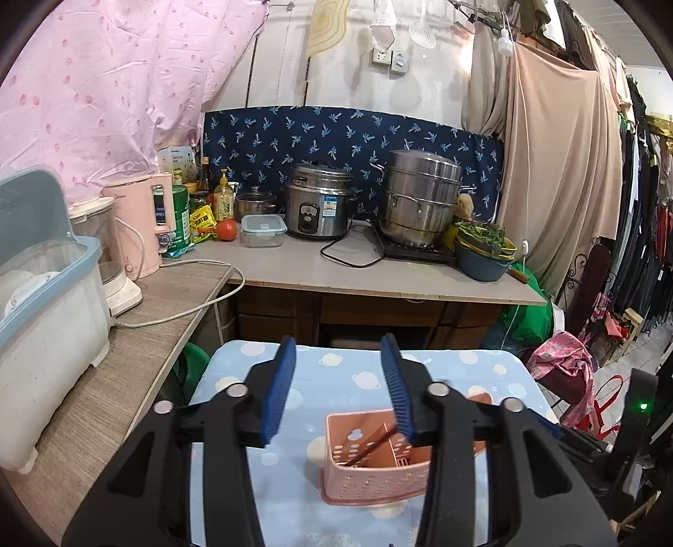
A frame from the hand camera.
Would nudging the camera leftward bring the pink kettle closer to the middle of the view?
Yes.
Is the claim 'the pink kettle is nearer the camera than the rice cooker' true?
Yes.
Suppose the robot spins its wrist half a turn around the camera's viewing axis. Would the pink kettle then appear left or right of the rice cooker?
Right.
